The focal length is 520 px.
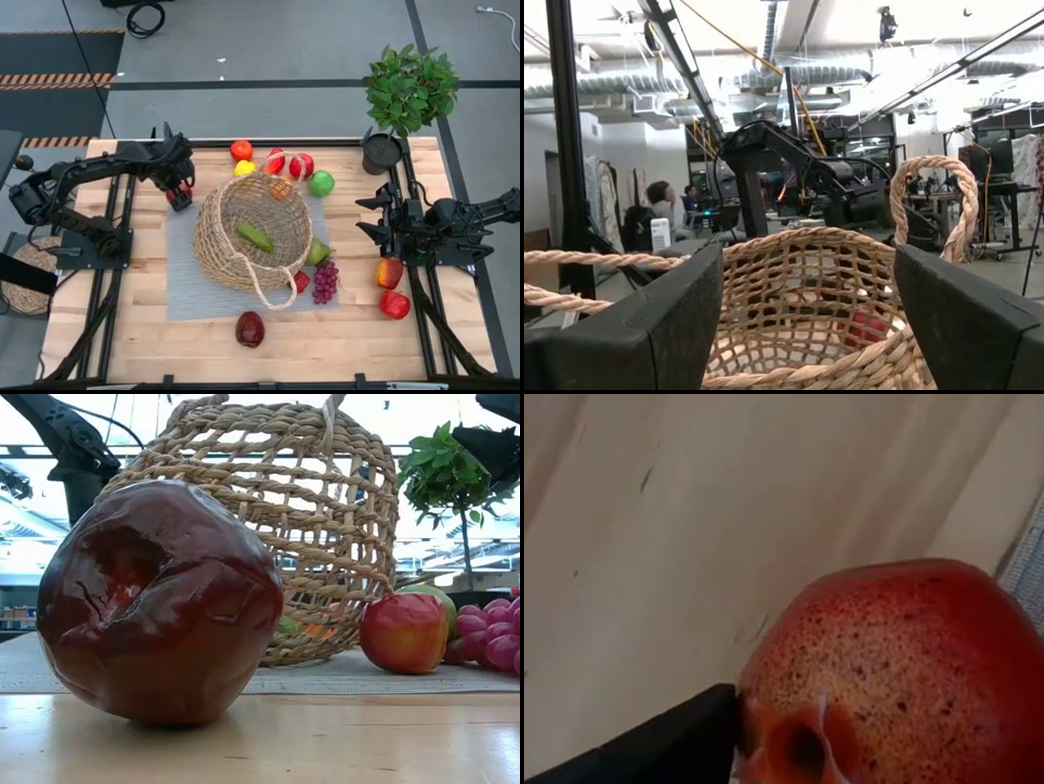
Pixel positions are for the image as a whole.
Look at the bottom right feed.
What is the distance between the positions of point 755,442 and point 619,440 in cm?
4.0

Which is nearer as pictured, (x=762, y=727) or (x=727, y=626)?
(x=762, y=727)

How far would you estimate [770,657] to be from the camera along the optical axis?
99mm

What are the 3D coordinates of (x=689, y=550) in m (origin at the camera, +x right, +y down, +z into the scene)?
(-0.027, -0.011, 0.160)

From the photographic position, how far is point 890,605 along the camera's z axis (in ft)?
0.30

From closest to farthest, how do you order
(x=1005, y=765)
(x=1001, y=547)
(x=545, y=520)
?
(x=1005, y=765), (x=1001, y=547), (x=545, y=520)

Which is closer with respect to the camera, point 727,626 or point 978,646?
point 978,646

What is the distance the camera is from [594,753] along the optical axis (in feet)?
0.25

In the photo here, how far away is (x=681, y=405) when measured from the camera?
0.509 feet

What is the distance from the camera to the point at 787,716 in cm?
9.0

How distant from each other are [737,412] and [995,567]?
0.280ft

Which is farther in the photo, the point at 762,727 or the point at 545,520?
the point at 545,520

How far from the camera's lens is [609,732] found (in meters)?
0.17

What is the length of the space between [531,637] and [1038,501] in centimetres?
15.8

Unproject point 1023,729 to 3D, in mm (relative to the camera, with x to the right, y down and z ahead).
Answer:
(41, 24, 81)

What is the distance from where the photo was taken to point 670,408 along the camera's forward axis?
156 mm

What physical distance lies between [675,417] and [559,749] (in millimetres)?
111

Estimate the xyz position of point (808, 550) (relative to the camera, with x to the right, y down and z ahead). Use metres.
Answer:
(0.008, -0.011, 0.152)

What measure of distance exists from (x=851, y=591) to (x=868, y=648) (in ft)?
0.04

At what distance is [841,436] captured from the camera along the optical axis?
0.15m

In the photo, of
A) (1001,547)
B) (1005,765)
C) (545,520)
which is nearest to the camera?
(1005,765)

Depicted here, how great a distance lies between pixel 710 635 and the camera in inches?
6.35
